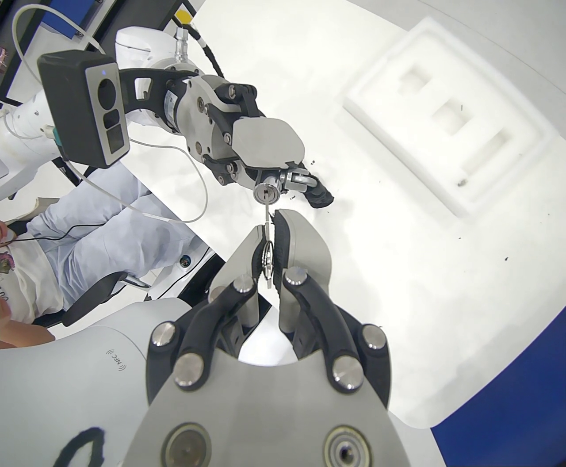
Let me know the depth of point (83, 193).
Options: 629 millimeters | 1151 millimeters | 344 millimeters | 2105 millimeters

629 millimeters

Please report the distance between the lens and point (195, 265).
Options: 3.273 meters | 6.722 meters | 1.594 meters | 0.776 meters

0.776 meters

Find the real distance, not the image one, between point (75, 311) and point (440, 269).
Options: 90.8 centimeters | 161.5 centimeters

90.8 centimeters

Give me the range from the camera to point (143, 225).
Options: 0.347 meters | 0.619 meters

0.619 meters

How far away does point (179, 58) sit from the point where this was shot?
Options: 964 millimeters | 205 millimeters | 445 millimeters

205 millimeters

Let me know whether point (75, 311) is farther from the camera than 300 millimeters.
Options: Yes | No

Yes

